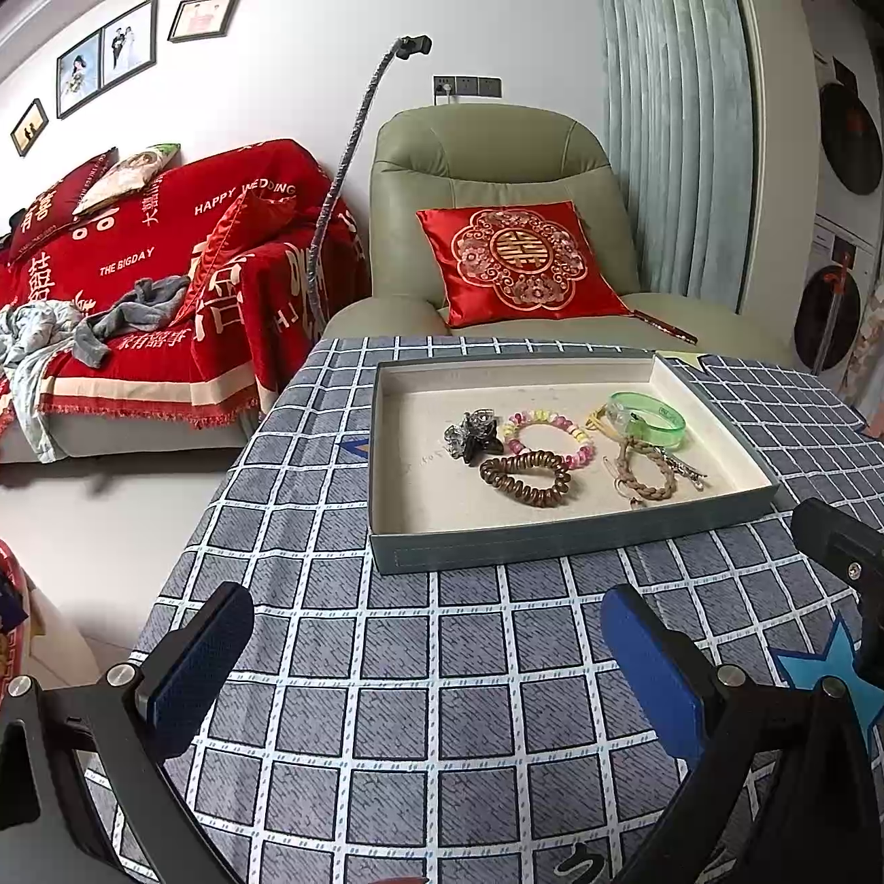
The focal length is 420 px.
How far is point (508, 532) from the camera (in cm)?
21.7
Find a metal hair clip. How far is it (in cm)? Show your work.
Position in the image: (477, 434)
Endpoints: (445, 444), (496, 431)
Span in pixels = sqrt((496 - 445)^2 + (444 - 431)^2) = 53 px
True span: about 4.0 cm
Distance from the camera = focal length * true span / span in pixels = 420 * 4.0 / 53 = 31.7 cm
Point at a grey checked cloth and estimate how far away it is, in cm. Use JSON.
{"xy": [450, 725], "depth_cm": 16.7}
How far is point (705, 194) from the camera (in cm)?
74.5
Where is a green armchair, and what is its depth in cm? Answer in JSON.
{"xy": [450, 154], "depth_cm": 92.5}
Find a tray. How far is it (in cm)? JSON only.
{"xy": [435, 517], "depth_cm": 26.8}
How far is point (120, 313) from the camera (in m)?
0.89
